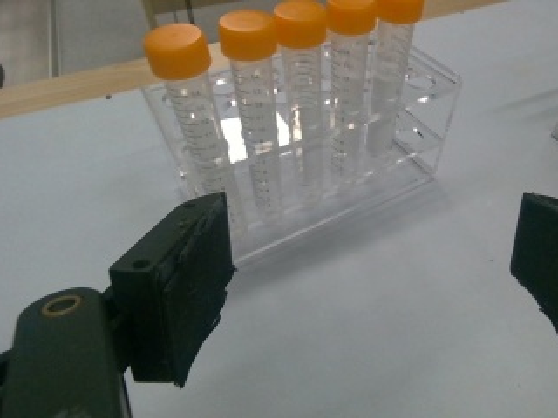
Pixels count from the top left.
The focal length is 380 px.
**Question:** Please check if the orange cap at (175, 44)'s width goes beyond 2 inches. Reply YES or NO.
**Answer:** NO.

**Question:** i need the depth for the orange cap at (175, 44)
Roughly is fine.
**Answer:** 13 centimeters.

